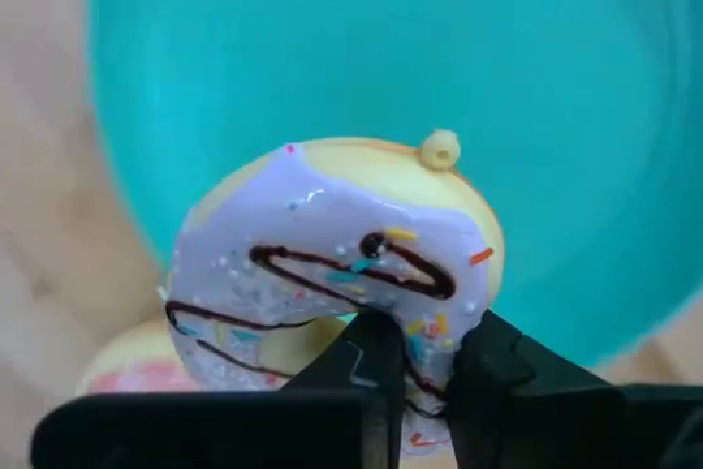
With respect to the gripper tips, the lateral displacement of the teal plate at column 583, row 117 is 55 millimetres to the right.
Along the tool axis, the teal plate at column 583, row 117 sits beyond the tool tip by 51 millimetres.
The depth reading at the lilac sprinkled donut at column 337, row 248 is 75 millimetres.
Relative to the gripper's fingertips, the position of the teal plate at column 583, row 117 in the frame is higher.
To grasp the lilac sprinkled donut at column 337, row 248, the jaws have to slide left.
